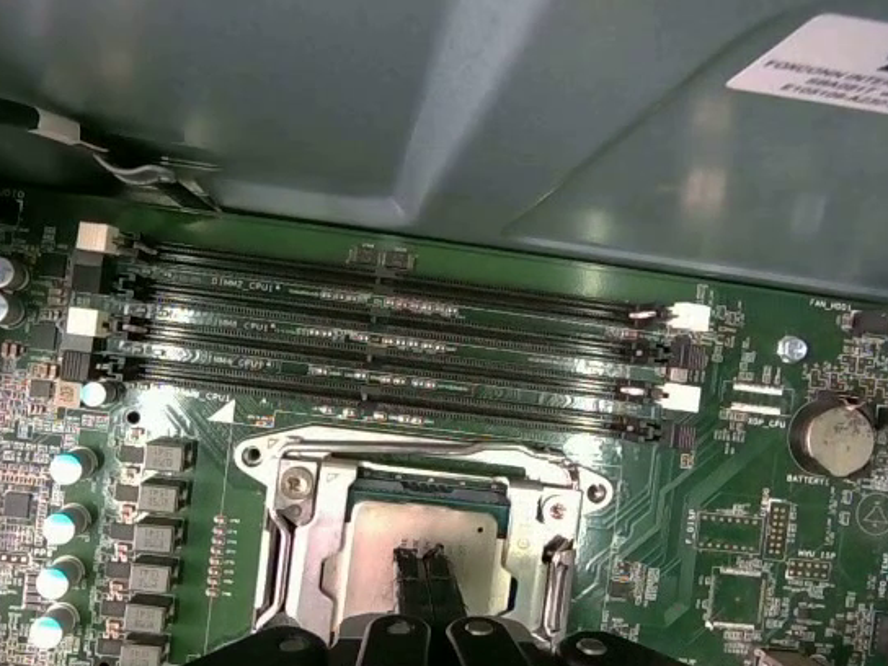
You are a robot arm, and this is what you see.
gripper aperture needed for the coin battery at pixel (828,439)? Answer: My estimate is 23mm.
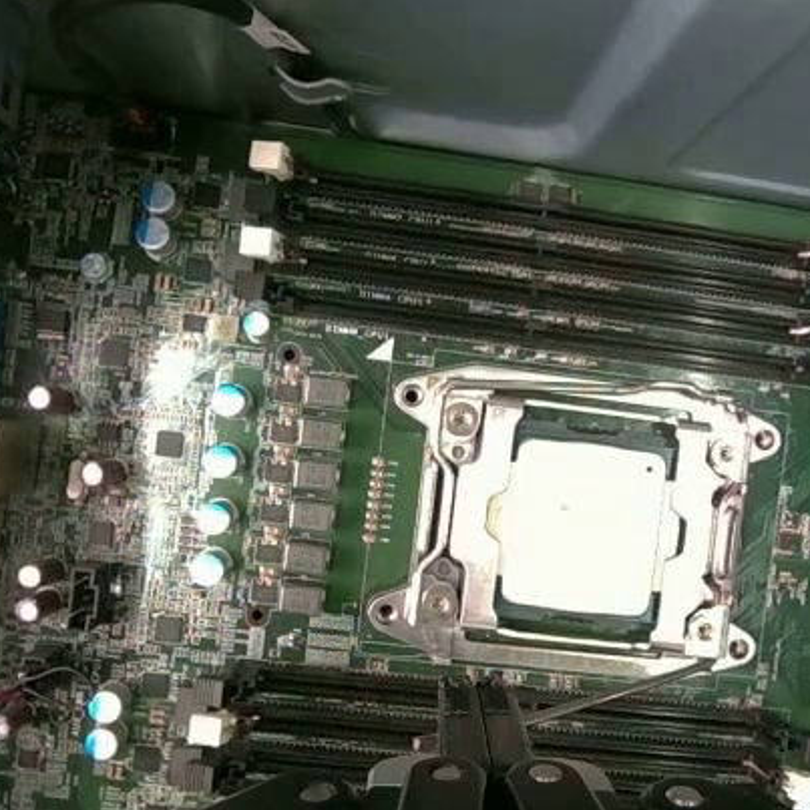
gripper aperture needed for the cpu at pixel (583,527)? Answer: My estimate is 43mm.
